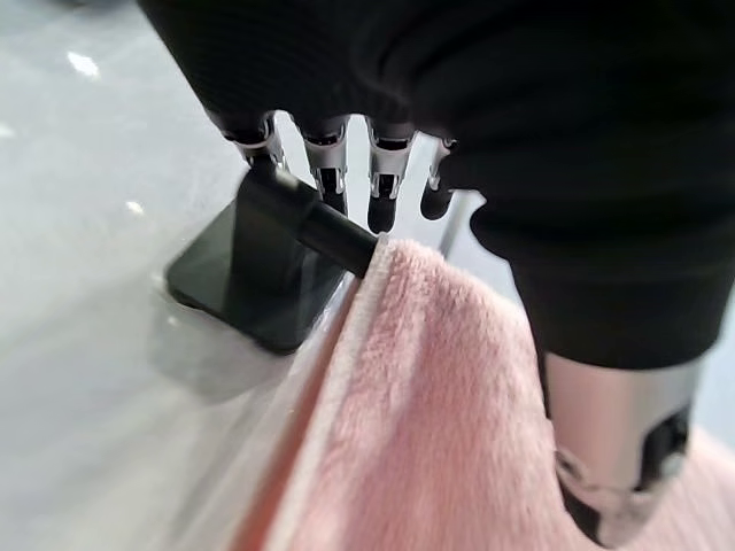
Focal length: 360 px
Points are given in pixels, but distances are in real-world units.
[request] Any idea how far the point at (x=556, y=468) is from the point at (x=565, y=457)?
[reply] 0.010 metres
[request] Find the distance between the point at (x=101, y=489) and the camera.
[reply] 0.125 metres
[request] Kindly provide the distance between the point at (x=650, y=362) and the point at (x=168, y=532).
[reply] 0.150 metres
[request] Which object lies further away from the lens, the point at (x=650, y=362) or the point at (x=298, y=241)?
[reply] the point at (x=298, y=241)
